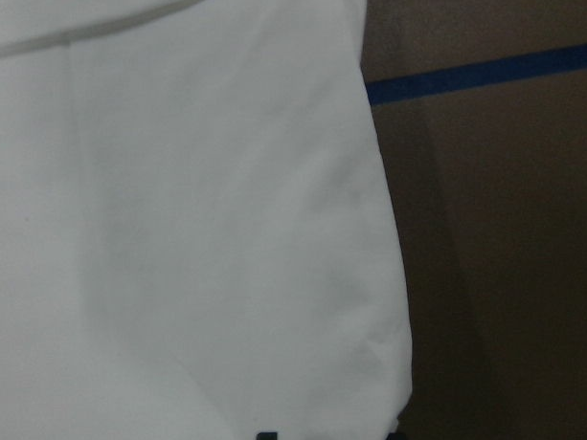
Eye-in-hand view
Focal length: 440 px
Input: How far back from the lens is pixel <259, 388>?
Output: 182 millimetres
Input: distance camera pixel <160, 187>
Output: 194 millimetres
Input: I'd like the distance from the camera to pixel <392, 39>.
Output: 190 millimetres
Input: distance camera pixel <418, 249>
Output: 185 millimetres
Input: Let me know the depth of pixel <121, 33>.
Output: 200 millimetres
